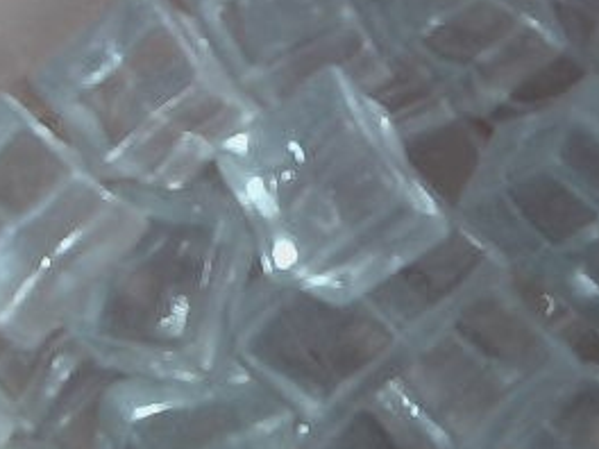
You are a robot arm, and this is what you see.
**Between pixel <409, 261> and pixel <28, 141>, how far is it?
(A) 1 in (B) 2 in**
(B) 2 in

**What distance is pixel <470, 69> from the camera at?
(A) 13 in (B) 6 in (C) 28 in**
(B) 6 in

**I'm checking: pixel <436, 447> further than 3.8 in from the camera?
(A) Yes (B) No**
(A) Yes

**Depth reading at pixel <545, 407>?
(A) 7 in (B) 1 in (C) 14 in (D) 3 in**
(A) 7 in

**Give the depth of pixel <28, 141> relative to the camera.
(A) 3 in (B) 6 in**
(B) 6 in

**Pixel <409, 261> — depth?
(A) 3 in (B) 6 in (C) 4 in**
(B) 6 in

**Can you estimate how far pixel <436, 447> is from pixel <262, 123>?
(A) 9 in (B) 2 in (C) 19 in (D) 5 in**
(B) 2 in

